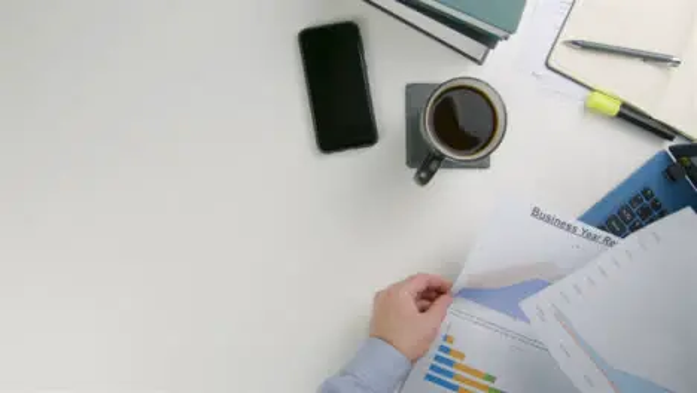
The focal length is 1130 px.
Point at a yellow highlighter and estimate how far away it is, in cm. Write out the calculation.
Position in the image: (627, 113)
Edges: (589, 97), (675, 134)
Size in pixels = sqrt((675 - 589)**2 + (134 - 97)**2) = 94 px
Physical size ~ 10.5 cm
Depth = focal length * physical size / size in pixels = 1130 * 10.5 / 94 = 126.2 cm
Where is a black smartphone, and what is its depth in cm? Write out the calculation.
Position in the image: (338, 87)
Edges: (326, 26), (349, 148)
Size in pixels = sqrt((349 - 326)**2 + (148 - 26)**2) = 124 px
Physical size ~ 14.0 cm
Depth = focal length * physical size / size in pixels = 1130 * 14.0 / 124 = 127.6 cm
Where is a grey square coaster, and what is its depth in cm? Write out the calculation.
Position in the image: (416, 134)
Edges: (405, 90), (450, 168)
Size in pixels = sqrt((450 - 405)**2 + (168 - 90)**2) = 90 px
Physical size ~ 10.2 cm
Depth = focal length * physical size / size in pixels = 1130 * 10.2 / 90 = 128.1 cm
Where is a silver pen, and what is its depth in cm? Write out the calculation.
Position in the image: (626, 52)
Edges: (565, 42), (681, 61)
Size in pixels = sqrt((681 - 565)**2 + (61 - 42)**2) = 118 px
Physical size ~ 13.1 cm
Depth = focal length * physical size / size in pixels = 1130 * 13.1 / 118 = 125.4 cm
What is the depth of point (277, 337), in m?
1.30
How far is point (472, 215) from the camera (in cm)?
128.2
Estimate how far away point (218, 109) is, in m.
1.30
